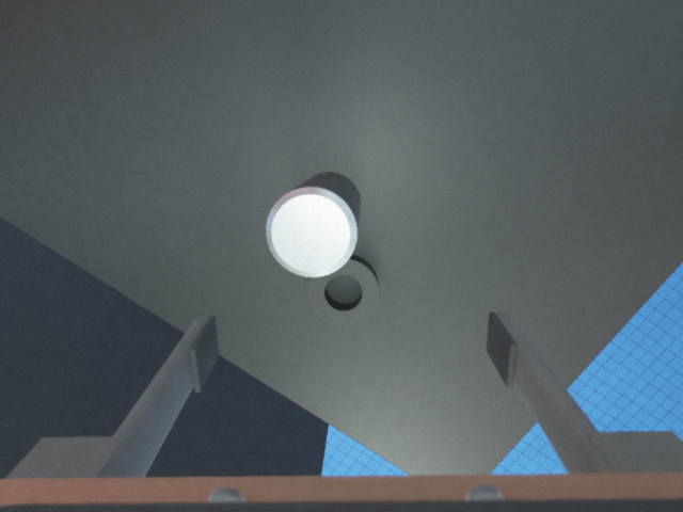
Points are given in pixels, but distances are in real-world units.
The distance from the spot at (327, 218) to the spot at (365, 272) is 0.133 m.
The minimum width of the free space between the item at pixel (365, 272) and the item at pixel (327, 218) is 0.017 m.
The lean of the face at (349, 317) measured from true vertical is 90°.
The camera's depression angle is 76°.
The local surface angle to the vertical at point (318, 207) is 90°.
